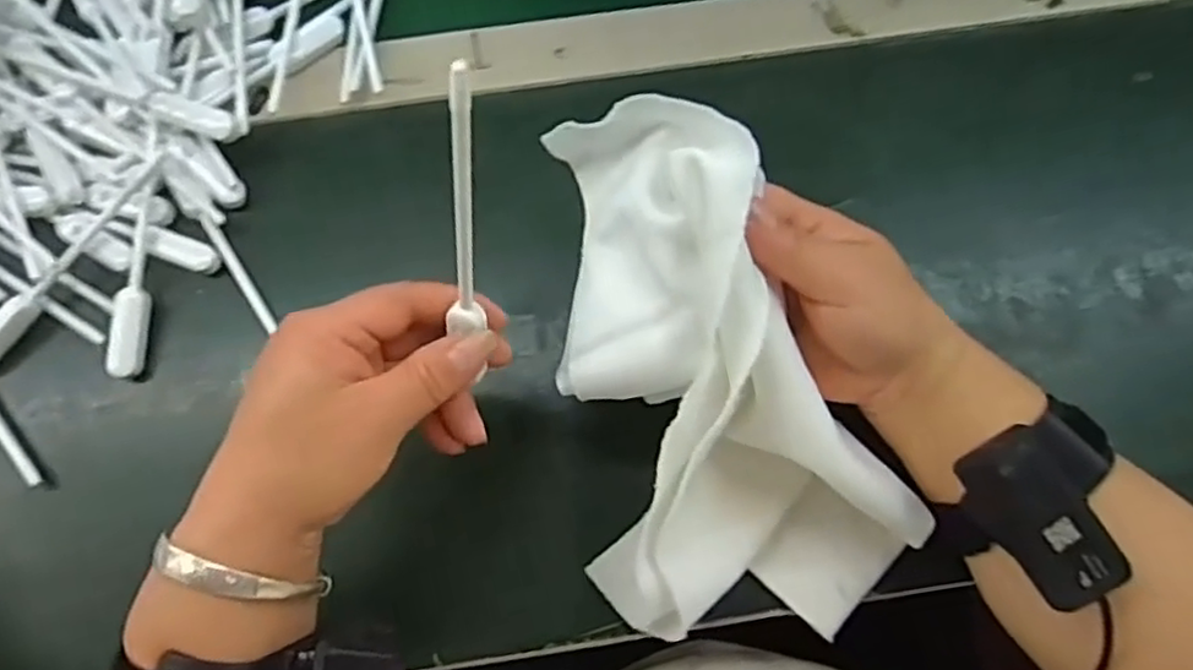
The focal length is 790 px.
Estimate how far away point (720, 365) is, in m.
0.299
